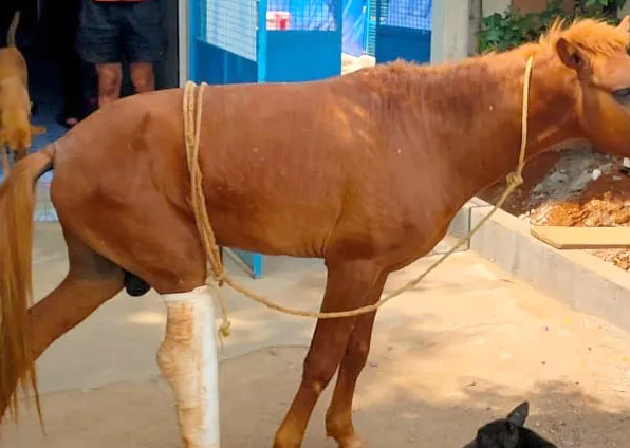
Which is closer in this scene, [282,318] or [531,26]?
[282,318]

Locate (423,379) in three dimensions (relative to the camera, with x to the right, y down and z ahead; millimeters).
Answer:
(482, 693, 5014)

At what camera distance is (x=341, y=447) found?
4.16 metres

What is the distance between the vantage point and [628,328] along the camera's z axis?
5.49 meters

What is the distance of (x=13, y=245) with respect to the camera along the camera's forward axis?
3684 millimetres

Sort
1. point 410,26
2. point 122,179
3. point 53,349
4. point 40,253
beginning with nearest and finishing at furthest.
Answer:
point 122,179 < point 53,349 < point 40,253 < point 410,26

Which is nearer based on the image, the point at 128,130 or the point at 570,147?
the point at 128,130

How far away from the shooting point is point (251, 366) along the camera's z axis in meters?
5.12

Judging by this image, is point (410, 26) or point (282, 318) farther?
point (410, 26)

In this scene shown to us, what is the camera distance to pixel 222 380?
16.2ft

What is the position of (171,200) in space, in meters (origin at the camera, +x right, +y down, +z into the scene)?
(-0.47, -0.08, 3.69)

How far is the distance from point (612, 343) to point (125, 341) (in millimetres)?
2334

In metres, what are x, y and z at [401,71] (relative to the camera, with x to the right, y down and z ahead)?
(0.29, -0.52, 3.87)

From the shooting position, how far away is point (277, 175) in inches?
145

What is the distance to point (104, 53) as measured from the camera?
25.7 ft

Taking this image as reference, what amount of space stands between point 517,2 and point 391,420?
451 centimetres

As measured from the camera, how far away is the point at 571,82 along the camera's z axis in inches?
143

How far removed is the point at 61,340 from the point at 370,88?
7.57 feet

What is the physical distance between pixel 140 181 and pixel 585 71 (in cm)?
146

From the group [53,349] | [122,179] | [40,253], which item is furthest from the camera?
[40,253]

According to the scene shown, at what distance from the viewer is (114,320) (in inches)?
223

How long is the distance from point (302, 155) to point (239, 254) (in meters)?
3.16

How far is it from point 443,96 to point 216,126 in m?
0.76
